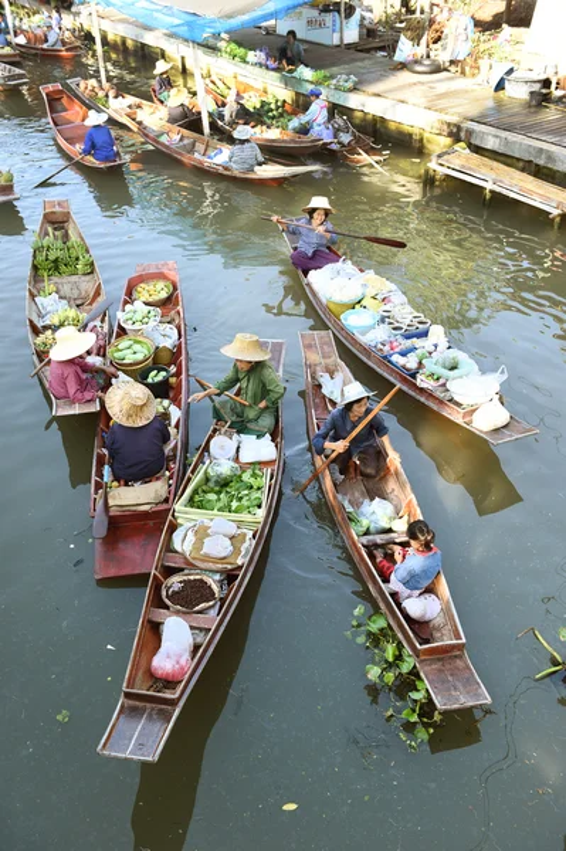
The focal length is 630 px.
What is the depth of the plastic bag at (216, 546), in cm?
562.5
